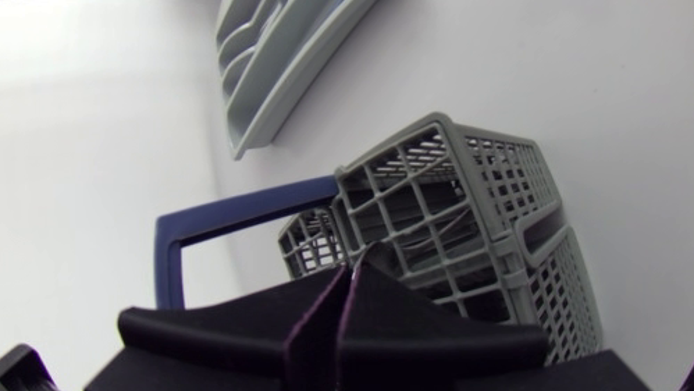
* **the basket seen at (x=493, y=198) distance from viewpoint:** 10.6 cm
* **distance the surface at (x=566, y=110) to the basket seen at (x=493, y=198):** 11.5 cm
* **the surface at (x=555, y=150) camera distance:** 17.0 cm
* **sensor-to-surface at (x=455, y=302) distance:** 10.6 cm
